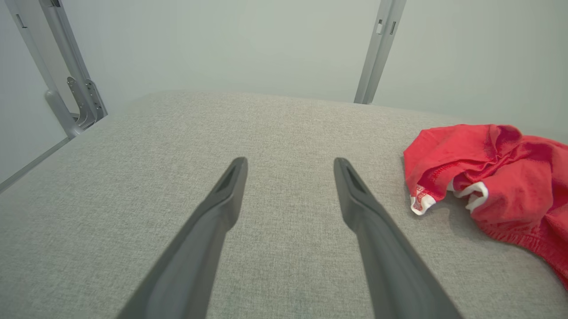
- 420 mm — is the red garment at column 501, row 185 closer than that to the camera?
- Yes
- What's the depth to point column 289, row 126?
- About 338 mm
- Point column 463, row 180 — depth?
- About 209 mm
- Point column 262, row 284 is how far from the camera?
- About 168 mm
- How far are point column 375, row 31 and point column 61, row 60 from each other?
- About 1002 mm
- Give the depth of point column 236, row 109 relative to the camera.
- About 381 mm
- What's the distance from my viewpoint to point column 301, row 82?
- About 735 mm
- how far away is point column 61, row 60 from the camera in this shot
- About 664 mm
